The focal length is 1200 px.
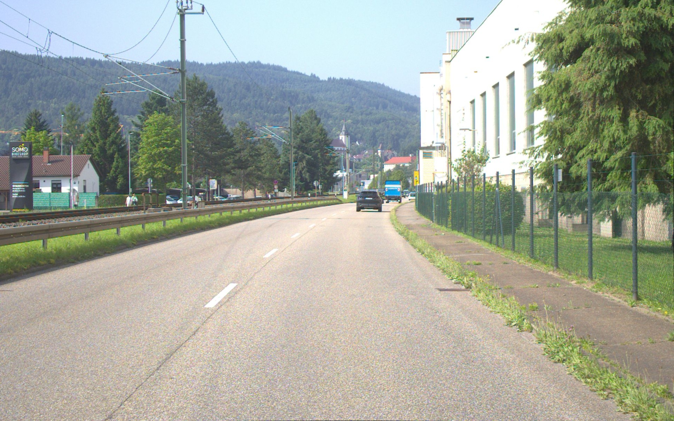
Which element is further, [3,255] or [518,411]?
[3,255]

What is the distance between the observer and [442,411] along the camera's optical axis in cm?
839

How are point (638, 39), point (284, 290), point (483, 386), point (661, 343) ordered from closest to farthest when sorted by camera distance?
point (483, 386) < point (661, 343) < point (638, 39) < point (284, 290)

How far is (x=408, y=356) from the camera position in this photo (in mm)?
11332

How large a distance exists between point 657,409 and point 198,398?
325 centimetres

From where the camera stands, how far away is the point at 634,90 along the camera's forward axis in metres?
18.1

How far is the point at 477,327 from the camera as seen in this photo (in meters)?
13.8

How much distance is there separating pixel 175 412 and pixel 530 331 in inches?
226

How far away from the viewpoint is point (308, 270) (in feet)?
75.7

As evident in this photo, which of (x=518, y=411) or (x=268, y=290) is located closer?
(x=518, y=411)

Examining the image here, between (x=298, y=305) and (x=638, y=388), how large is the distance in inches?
311

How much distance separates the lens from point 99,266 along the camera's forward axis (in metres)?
23.5

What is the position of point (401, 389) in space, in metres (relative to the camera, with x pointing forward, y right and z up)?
(9.34, 0.52, -1.42)

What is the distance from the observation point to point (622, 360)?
34.2 feet

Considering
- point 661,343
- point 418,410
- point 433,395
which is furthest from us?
point 661,343

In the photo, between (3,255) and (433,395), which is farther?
(3,255)

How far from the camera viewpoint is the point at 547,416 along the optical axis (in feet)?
27.3

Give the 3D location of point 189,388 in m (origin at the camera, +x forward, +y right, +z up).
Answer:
(9.36, -1.13, -1.41)

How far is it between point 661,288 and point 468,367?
6.44 meters

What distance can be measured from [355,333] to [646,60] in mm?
7072

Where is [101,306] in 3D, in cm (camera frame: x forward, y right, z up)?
(1556, -302, -129)

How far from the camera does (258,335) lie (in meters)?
12.7

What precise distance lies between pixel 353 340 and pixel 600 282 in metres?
6.53
